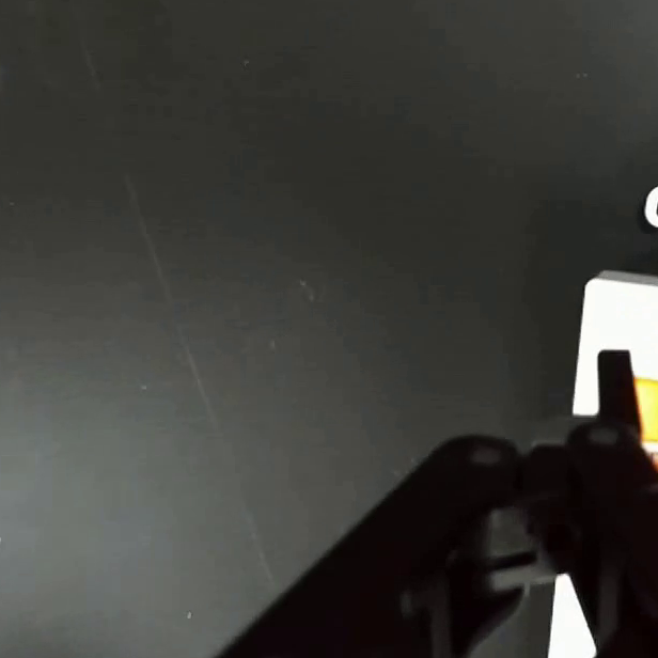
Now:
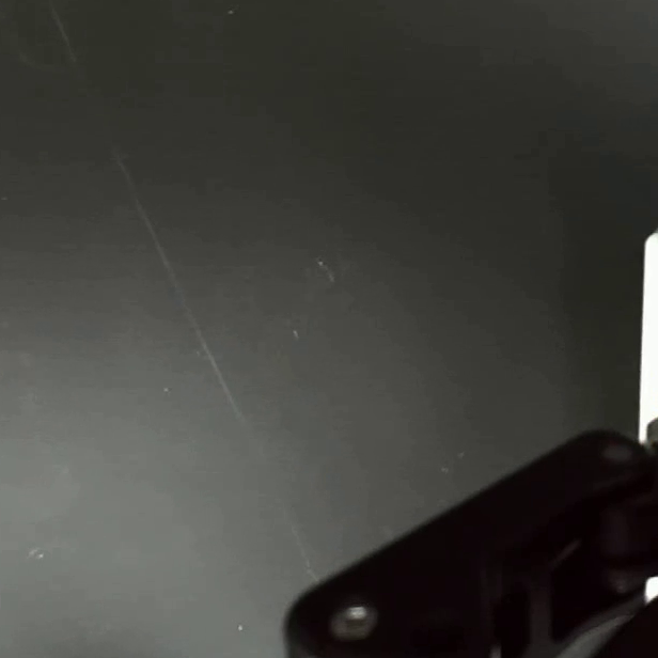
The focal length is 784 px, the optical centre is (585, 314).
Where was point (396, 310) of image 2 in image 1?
[367, 330]
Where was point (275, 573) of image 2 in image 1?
[229, 564]
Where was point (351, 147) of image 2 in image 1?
[341, 187]
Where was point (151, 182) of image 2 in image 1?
[155, 202]
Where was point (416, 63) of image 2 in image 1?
[404, 122]
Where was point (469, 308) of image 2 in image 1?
[431, 332]
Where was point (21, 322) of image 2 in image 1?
[13, 318]
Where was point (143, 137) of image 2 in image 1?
[153, 162]
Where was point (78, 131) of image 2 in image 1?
[92, 152]
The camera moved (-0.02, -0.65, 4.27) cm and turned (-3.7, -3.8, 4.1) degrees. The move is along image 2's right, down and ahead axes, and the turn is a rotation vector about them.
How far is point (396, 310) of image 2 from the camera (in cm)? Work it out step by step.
In image 1: (367, 330)
Lens distortion: small
With the camera's turn undone = (367, 330) rotated by (3.7, 3.8, -4.1) degrees = (422, 293)
Parallax in x = 422 − 396 = 26 px
Pixels from centre = 422 − 585 = -163 px
Depth = (focal length × move right − pixels from centre × move ahead) / parallax = (784 × (-0.02) − (-163) × 4.27) / 26 = (-15.68 − (-696.01)) / 26 = 680.33 / 26 = 26.2 cm
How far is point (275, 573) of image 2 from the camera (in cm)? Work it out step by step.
In image 1: (229, 564)
Lens distortion: small
With the camera's turn undone = (229, 564) rotated by (3.7, 3.8, -4.1) degrees = (312, 525)
Parallax in y = 525 − 573 = -48 px
Pixels from centre = 525 − 314 = 211 px
Depth = (focal length × move down − pixels from centre × move ahead) / parallax = (784 × (-0.65) − 211 × 4.27) / (-48) = (-509.6 − 900.97) / (-48) = -1410.57 / (-48) = 29.4 cm
